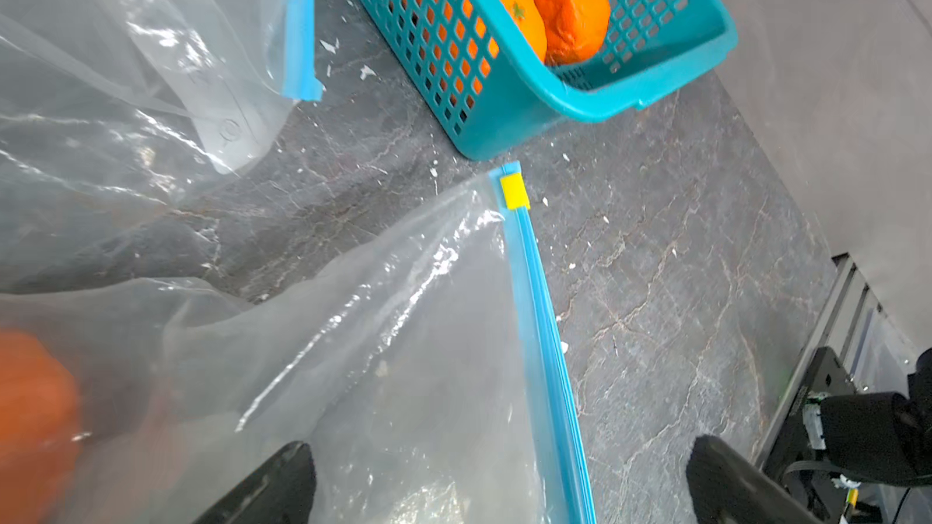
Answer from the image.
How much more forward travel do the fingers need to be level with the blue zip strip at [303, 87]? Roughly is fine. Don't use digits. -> eleven centimetres
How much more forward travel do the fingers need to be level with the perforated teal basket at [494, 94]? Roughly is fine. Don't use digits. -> fifteen centimetres
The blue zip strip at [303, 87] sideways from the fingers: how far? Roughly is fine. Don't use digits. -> left eight centimetres
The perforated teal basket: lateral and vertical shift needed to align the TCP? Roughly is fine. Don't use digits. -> left zero centimetres; up six centimetres
